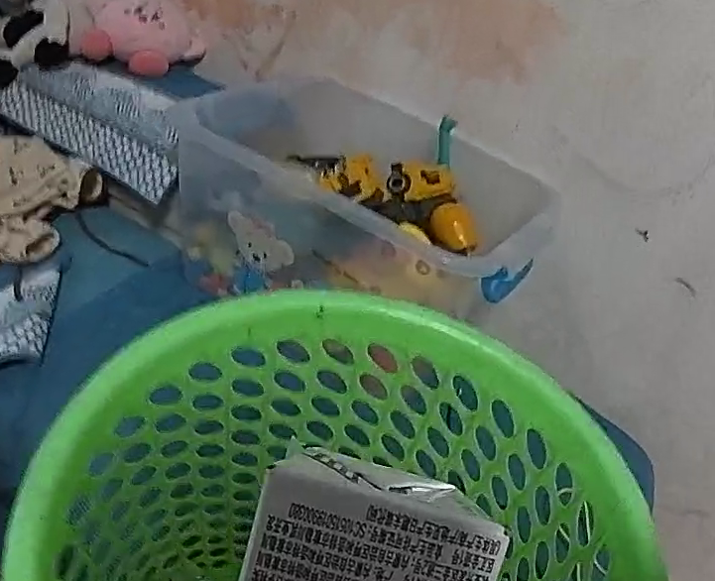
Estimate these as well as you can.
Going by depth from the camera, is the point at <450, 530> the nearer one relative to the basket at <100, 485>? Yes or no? yes
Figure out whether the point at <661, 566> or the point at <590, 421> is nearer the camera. the point at <661, 566>
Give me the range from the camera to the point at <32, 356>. about 25.0 inches
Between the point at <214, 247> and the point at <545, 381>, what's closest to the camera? the point at <545, 381>
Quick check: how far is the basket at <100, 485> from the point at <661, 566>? about 9.7 inches
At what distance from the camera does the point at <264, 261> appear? about 28.4 inches
